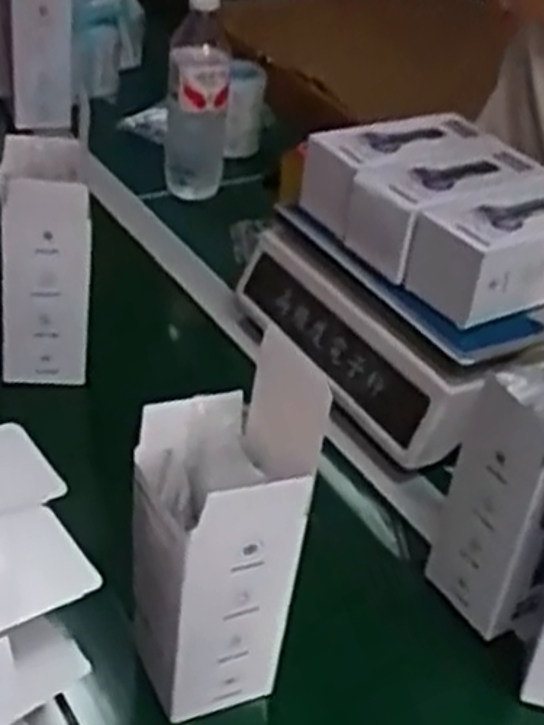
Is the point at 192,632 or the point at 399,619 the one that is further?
the point at 399,619

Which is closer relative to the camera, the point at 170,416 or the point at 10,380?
the point at 170,416

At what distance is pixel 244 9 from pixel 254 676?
1898 millimetres

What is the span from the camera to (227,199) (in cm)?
128.4

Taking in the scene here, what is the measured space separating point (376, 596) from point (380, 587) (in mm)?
12

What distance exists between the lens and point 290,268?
3.074 feet

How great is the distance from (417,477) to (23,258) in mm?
355

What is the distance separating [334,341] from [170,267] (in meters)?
0.44

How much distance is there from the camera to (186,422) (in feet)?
1.95

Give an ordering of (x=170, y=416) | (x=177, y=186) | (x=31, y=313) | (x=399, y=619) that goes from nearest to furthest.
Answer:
(x=170, y=416) → (x=31, y=313) → (x=399, y=619) → (x=177, y=186)

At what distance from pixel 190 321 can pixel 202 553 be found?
2.596 ft

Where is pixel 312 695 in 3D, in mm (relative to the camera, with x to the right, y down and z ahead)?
(41, 336, 1044)

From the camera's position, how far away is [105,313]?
1.32 m

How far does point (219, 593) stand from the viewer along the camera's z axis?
0.58 metres

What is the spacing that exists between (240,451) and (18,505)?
0.14 meters

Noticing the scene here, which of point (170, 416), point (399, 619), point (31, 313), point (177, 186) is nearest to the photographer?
point (170, 416)

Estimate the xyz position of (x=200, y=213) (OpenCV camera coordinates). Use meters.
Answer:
(-0.086, -0.178, 1.276)

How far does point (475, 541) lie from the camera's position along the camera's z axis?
0.70 meters

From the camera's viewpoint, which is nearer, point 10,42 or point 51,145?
point 51,145

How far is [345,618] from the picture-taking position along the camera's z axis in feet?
3.34

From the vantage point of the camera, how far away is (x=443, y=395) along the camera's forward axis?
31.86 inches

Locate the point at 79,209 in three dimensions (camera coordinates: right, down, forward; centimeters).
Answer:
(-14.9, -11.8, 81.9)

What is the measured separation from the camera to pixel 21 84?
1.31 m
